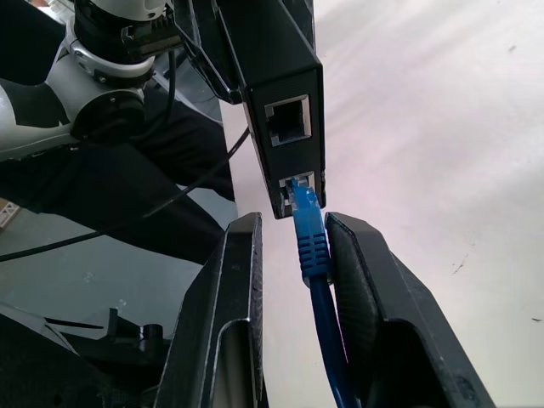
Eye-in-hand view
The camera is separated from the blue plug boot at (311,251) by 8.9cm.
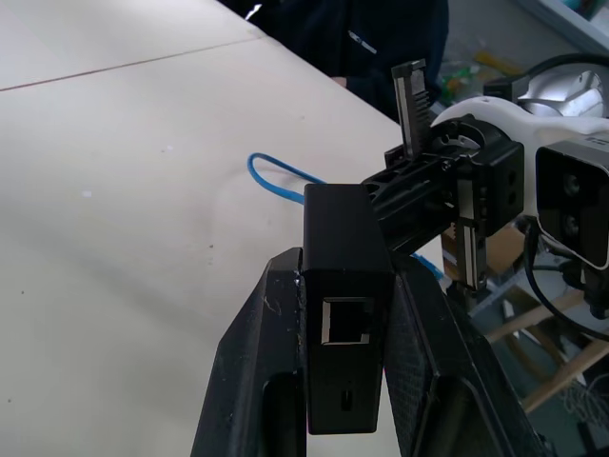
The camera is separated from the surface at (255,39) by 66.9cm.
